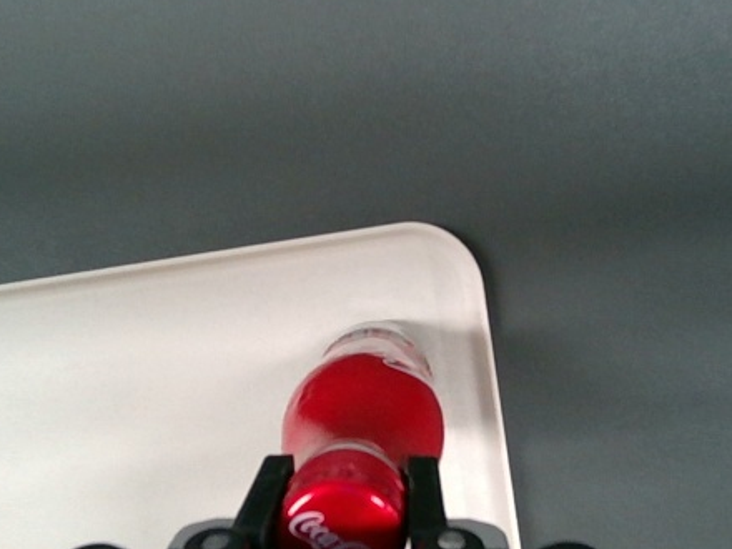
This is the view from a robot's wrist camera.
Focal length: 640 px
need distance the coke bottle at (361, 446) to the point at (448, 145)
0.212 metres
Could you estimate how far the tray at (59, 405) is from the camera?
0.337 metres
Check: the coke bottle at (361, 446) nearer than 0.31 metres to camera?
yes
How far away from the viewer does the point at (450, 70) sit?
0.318 metres
